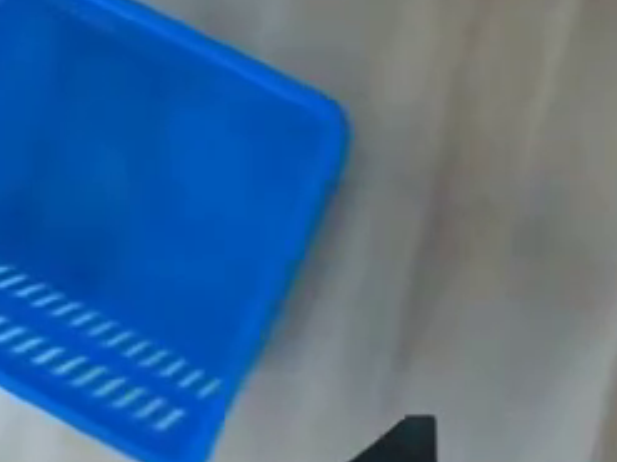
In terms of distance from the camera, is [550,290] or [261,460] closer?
[550,290]

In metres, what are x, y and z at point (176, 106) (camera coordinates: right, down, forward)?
(-0.042, -0.040, 0.287)

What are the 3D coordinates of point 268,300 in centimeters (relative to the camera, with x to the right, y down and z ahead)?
(-1.0, 1.9, 22.3)

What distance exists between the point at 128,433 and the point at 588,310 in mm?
144

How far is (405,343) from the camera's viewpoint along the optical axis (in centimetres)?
26.9

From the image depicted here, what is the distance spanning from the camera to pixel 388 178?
0.268 m

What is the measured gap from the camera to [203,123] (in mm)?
285

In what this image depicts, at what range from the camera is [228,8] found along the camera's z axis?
28.3 centimetres

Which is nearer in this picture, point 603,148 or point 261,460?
point 603,148

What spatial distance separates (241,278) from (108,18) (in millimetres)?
95

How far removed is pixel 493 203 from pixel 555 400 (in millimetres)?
68

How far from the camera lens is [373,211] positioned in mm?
270

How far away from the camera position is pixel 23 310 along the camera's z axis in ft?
0.933

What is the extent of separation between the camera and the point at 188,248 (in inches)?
11.38

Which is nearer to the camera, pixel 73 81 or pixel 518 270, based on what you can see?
pixel 518 270

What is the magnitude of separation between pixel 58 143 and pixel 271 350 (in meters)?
0.101

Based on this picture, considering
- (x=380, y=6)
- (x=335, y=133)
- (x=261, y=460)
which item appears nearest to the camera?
(x=335, y=133)

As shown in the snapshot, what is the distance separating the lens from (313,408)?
0.281m

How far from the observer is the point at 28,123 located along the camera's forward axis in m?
0.305

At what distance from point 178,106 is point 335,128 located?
9.1 cm

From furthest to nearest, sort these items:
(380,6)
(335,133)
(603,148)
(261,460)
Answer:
1. (261,460)
2. (380,6)
3. (603,148)
4. (335,133)

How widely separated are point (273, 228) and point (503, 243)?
0.077 metres

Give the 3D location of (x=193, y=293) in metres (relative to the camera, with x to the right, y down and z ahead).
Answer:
(-0.038, 0.022, 0.289)
